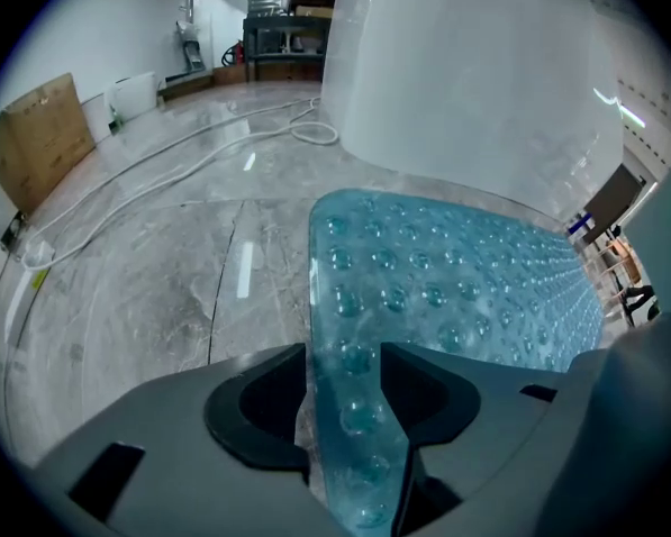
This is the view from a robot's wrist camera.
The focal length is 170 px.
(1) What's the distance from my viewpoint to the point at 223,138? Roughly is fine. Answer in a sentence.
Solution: From the lens, the point at 223,138 is about 262 millimetres away.
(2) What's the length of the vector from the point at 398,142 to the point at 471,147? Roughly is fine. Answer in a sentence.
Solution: In the real scene, the point at 398,142 and the point at 471,147 are separated by 147 millimetres, point to point.
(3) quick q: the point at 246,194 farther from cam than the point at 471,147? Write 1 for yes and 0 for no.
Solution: 0
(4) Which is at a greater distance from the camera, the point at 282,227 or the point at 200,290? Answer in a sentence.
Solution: Of the pair the point at 282,227 and the point at 200,290, the one farther out is the point at 282,227.
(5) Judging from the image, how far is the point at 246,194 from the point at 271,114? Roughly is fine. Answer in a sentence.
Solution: Taking depth into account, the point at 246,194 and the point at 271,114 are 420 millimetres apart.
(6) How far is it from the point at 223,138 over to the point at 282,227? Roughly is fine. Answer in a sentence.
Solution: The real-world distance between the point at 223,138 and the point at 282,227 is approximately 309 millimetres.
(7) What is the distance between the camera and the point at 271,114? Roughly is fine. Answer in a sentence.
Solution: In camera coordinates, the point at 271,114 has a depth of 372 millimetres.
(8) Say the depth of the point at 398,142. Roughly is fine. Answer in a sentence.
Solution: The camera is separated from the point at 398,142 by 217 millimetres.
